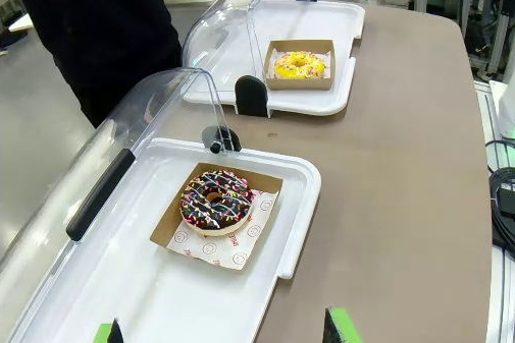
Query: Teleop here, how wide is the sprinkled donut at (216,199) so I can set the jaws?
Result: 9.0cm
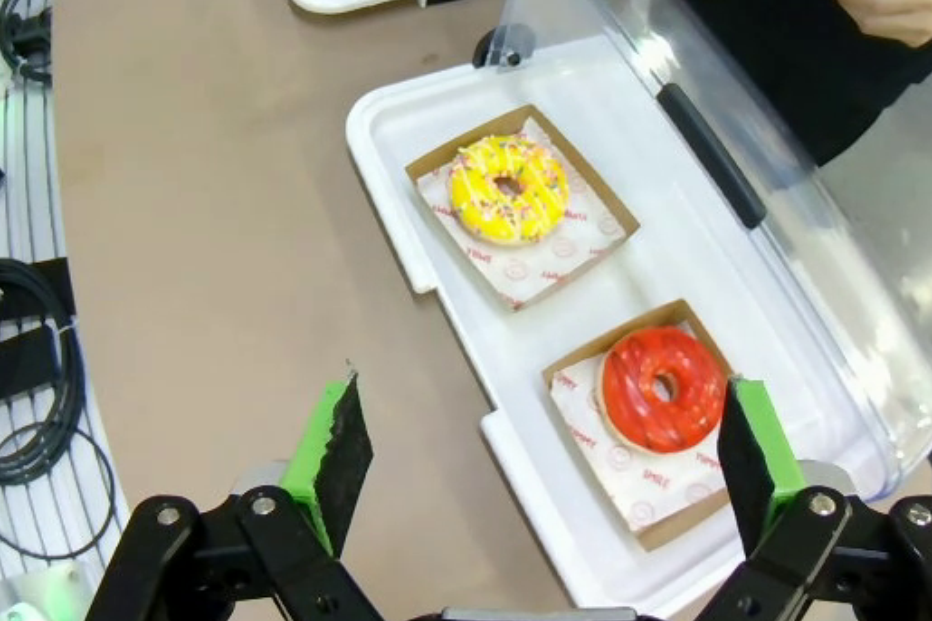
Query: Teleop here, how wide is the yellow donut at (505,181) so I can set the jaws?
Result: 9.4cm
